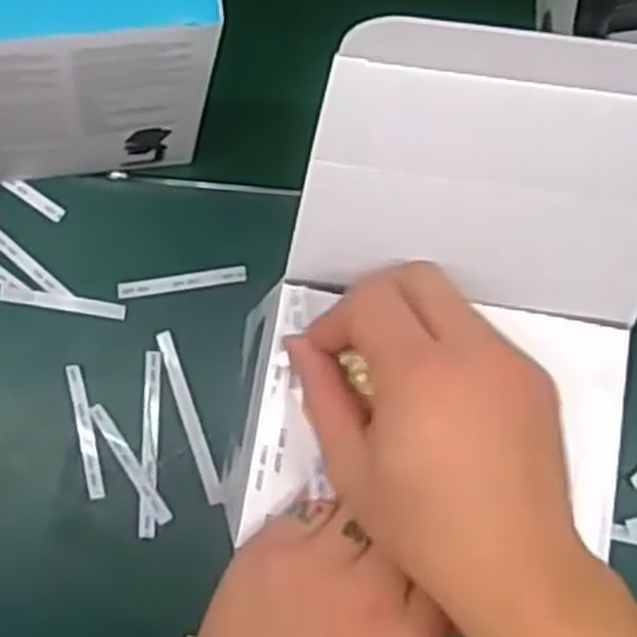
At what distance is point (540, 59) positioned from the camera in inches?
12.41

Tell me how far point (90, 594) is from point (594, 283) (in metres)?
0.374

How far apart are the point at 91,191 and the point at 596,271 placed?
1.149ft

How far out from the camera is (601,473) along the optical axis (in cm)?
40.0

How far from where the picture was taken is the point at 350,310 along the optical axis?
343mm

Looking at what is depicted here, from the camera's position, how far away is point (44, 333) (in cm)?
59.3

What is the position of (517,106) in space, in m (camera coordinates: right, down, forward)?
(0.069, -0.077, 0.330)

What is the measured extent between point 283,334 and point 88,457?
26.6 centimetres

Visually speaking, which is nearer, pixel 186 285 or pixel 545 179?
pixel 545 179

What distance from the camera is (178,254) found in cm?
61.4

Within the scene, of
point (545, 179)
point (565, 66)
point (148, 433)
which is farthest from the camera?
point (148, 433)

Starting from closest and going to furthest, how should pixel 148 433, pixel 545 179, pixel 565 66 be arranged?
pixel 565 66, pixel 545 179, pixel 148 433

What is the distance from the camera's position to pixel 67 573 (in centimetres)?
58.6

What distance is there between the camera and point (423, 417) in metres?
0.311

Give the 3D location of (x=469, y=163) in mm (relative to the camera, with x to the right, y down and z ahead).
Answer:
(56, -60, 352)

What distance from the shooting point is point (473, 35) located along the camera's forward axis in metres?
0.307

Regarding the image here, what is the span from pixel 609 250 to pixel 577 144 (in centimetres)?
5.8

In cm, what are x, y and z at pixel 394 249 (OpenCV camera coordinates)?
(3.0, -3.0, 38.2)

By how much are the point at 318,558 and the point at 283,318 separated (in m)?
0.095

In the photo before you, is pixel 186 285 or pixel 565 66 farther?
pixel 186 285

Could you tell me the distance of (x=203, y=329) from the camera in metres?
0.609

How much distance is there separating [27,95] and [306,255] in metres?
0.186
